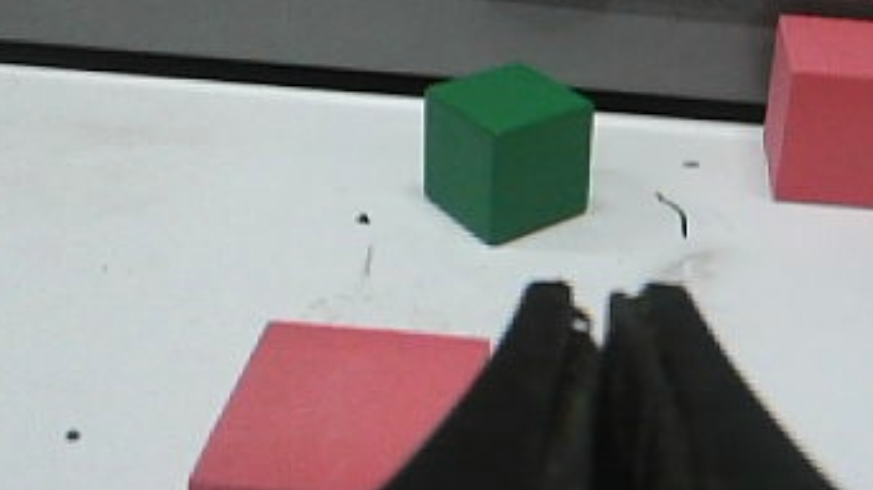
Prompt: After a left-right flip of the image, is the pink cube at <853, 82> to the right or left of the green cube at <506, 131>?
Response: left

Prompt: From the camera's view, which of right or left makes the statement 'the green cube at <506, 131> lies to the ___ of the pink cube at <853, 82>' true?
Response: left

